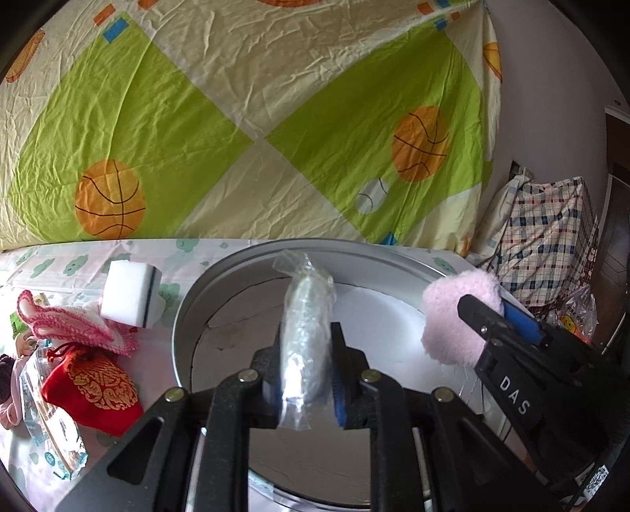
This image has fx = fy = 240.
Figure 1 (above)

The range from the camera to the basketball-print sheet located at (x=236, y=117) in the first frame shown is 28 centimetres.
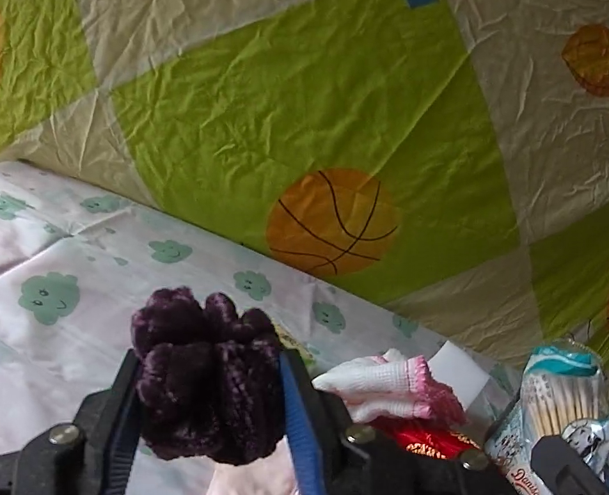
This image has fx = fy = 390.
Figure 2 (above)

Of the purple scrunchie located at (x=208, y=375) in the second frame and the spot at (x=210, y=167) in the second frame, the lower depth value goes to the purple scrunchie located at (x=208, y=375) in the second frame.
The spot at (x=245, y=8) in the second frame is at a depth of 37 centimetres.
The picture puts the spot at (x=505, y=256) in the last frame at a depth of 48 centimetres.
